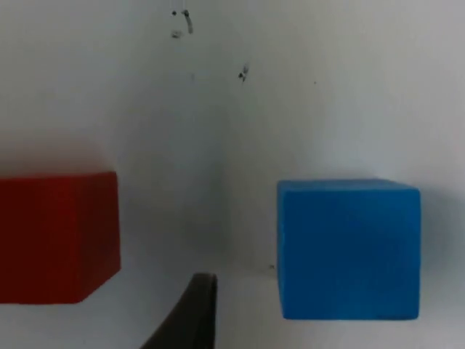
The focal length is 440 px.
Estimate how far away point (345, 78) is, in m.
0.21
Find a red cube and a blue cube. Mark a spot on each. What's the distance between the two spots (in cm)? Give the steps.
Red cube: pixel (60, 222), depth ≈ 16.9 cm
Blue cube: pixel (349, 233), depth ≈ 16.3 cm
Gap across the image ≈ 10.8 cm
Depth gap = 16.9 - 16.3 = 0.6 cm
Total distance = sqrt(gap across the image^2 + depth gap^2) = sqrt(10.8^2 + 0.6^2) = 10.8 cm
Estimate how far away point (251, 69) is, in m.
0.21
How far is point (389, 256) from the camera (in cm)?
16.3
